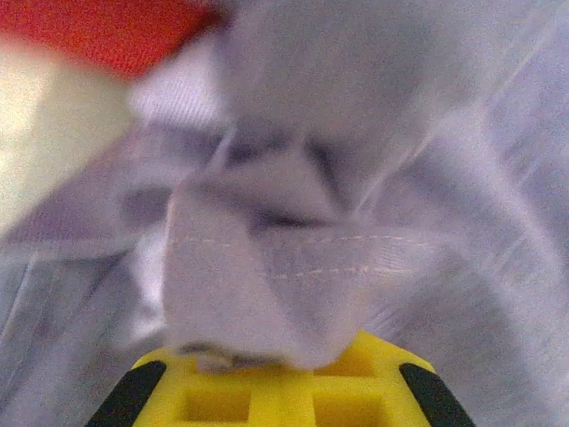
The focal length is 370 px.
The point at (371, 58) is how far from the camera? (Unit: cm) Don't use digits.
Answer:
Nine centimetres
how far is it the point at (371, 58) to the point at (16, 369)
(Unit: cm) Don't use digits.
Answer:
Eleven centimetres
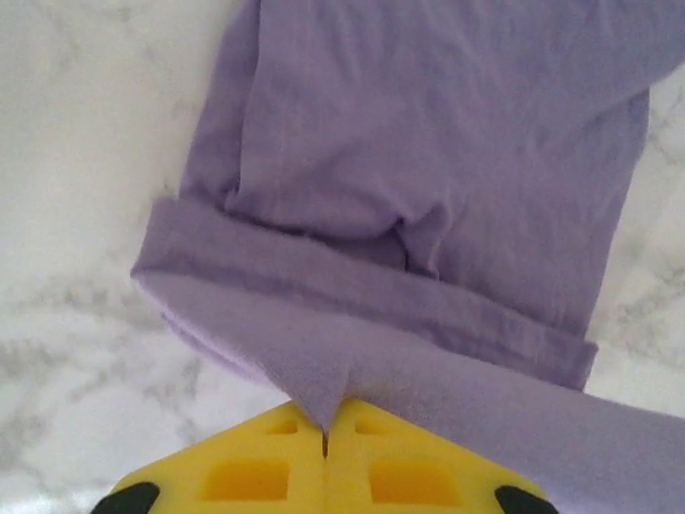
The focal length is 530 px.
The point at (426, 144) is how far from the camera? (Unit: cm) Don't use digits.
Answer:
Twenty-five centimetres
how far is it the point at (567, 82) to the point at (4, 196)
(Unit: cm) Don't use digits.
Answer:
Twenty-seven centimetres
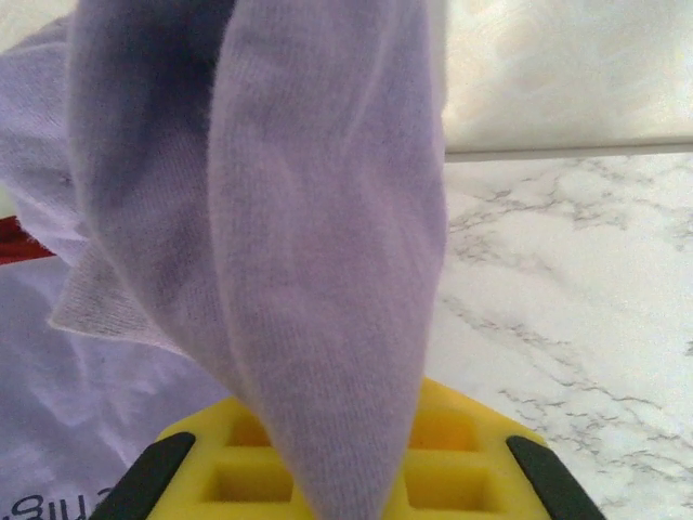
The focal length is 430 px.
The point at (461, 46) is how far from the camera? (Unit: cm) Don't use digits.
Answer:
Twenty-four centimetres
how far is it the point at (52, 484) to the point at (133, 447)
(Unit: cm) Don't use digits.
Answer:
Four centimetres
